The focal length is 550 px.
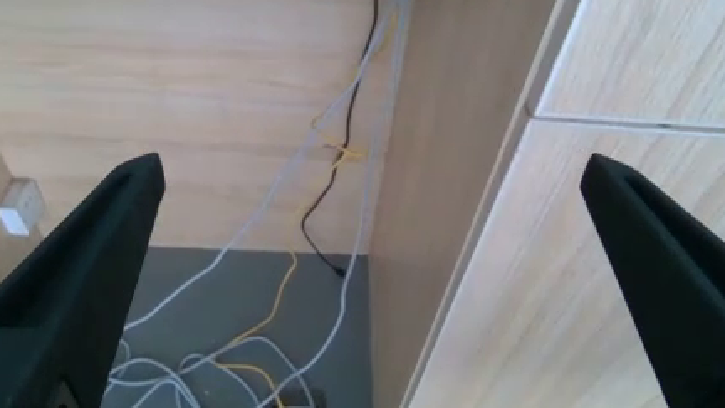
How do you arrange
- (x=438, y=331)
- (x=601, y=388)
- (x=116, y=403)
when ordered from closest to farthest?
1. (x=438, y=331)
2. (x=601, y=388)
3. (x=116, y=403)

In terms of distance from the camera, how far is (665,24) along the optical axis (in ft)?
1.076

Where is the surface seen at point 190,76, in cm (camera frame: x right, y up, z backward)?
(-28.7, 21.1, -93.5)

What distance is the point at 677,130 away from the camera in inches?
15.21

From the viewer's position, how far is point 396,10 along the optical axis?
2.686ft

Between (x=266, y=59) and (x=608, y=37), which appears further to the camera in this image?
(x=266, y=59)

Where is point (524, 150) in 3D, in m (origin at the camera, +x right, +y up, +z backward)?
(0.110, 0.036, -0.397)

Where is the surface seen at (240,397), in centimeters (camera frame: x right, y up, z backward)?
(-22.6, -35.8, -105.5)

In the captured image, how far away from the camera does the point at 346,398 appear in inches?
42.19

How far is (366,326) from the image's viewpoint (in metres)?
1.159

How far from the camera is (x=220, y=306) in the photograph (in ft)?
3.805

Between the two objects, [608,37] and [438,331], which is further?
[438,331]

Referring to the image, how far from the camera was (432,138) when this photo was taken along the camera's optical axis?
660mm

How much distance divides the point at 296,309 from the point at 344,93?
18.37 inches

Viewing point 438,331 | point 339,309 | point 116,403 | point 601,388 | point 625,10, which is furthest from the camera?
point 339,309

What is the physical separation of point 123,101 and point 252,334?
50.4cm

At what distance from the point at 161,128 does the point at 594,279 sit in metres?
0.782

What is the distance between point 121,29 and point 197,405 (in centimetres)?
66.5

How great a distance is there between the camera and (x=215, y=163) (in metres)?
1.074

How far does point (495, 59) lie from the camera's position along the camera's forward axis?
44.1 centimetres

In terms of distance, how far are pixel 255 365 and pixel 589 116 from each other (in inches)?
34.54

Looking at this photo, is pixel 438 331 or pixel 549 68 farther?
pixel 438 331

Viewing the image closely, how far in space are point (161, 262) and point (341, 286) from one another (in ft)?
1.285
